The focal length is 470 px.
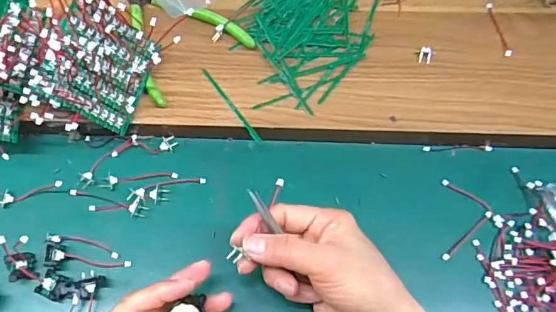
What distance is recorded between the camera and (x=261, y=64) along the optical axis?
419mm

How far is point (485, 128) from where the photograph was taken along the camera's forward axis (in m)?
0.428

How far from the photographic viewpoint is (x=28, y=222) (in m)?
0.370

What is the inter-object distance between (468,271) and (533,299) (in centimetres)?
4.7

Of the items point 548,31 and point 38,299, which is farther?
point 548,31

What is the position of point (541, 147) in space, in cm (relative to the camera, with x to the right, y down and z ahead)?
(21.8, -0.7, 43.3)

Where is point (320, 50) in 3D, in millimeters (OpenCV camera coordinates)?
(36, -95, 433)

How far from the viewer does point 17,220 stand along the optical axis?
14.57 inches

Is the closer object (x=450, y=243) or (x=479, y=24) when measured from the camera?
(x=450, y=243)

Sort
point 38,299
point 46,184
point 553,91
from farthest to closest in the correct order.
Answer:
point 553,91
point 46,184
point 38,299

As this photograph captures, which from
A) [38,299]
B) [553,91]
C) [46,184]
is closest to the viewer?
[38,299]

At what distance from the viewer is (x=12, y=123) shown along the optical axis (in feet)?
1.189

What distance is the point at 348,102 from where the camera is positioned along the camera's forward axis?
41.8 centimetres

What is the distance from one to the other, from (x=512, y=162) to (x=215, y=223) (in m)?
0.261

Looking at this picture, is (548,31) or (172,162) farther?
(548,31)

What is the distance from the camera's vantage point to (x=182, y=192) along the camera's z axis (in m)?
0.394

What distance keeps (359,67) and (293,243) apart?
7.78 inches

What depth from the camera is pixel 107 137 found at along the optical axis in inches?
15.94

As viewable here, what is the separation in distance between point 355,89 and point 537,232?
0.186m

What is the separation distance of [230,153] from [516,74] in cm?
26.1

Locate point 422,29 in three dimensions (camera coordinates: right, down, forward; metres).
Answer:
(0.128, -0.116, 0.455)

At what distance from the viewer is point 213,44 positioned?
0.427 metres

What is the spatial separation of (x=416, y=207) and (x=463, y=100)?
0.332ft
